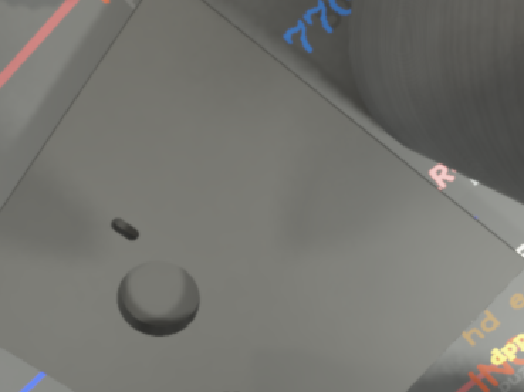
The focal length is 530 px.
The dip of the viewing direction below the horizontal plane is 74 deg.
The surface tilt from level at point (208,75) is 0 deg.
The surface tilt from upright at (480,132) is 0 deg.
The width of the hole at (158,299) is 0.03 m.
